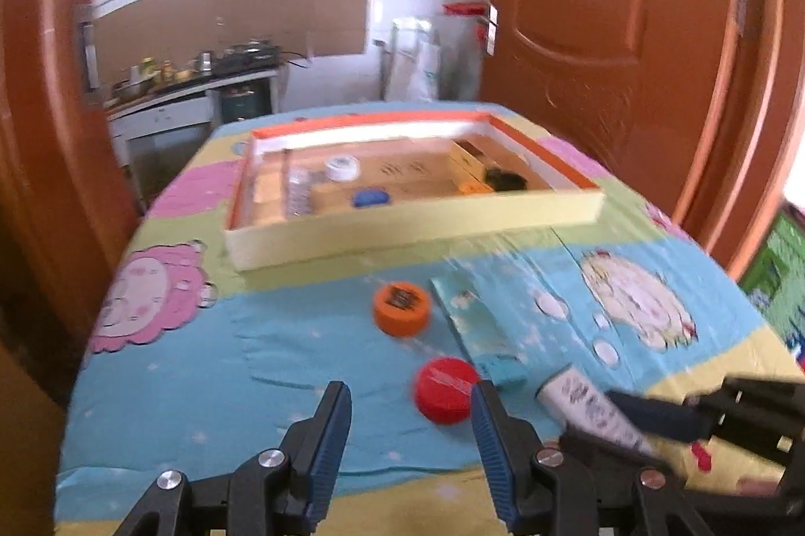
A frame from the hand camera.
Query: Does the width of the orange cap at pixel (401, 307) exceed 2 cm? Reply YES or NO.
Result: YES
Query: Which one is more distant from the lens: the red cap at pixel (444, 396) or the teal tube?
Result: It's the teal tube.
Query: Checking: how far is the orange cap at pixel (401, 307) from my camera right now, in cm? Round it.
Result: About 18 cm from the camera.
